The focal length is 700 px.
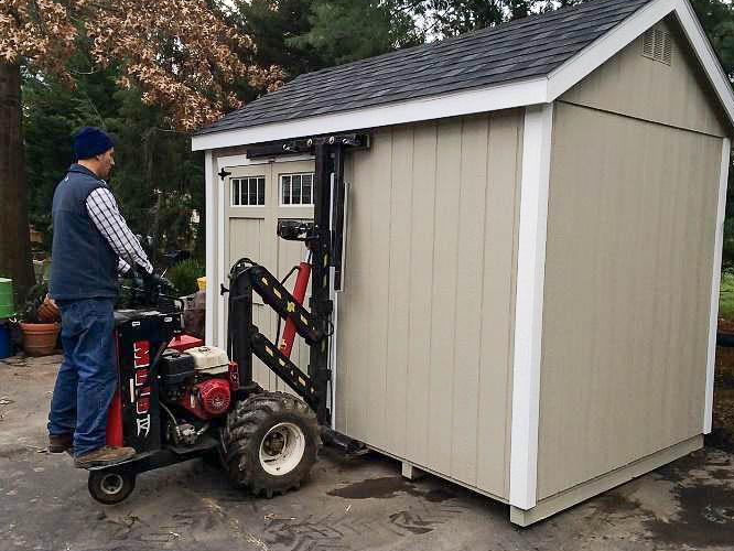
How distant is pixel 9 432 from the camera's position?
5125 mm

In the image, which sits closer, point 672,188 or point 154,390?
point 154,390

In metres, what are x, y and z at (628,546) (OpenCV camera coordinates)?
(1.29, 1.33, 3.43)

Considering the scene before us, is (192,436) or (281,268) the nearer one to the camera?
(192,436)

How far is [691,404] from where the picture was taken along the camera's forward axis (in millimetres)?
4737

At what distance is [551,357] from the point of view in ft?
11.9

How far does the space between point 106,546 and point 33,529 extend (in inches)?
18.8

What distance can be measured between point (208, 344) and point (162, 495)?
7.17ft

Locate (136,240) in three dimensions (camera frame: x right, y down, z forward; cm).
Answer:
(-117, -18, 353)

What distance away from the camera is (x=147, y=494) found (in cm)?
398

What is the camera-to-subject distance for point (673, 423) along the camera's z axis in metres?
4.58

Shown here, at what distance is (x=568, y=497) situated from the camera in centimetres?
383

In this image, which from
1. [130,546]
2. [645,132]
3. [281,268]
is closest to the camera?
[130,546]

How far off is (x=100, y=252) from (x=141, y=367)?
0.62 meters

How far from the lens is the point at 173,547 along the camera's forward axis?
11.0 feet

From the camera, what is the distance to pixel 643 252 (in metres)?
4.14

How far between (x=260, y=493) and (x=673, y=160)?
125 inches

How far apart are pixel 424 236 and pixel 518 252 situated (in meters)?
0.69

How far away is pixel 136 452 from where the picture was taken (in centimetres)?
363

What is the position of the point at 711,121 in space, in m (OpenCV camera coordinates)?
(2.26, -1.01, 4.62)

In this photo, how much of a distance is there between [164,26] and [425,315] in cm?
697

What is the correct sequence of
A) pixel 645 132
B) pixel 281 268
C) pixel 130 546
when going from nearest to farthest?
1. pixel 130 546
2. pixel 645 132
3. pixel 281 268

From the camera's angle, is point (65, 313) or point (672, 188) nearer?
point (65, 313)
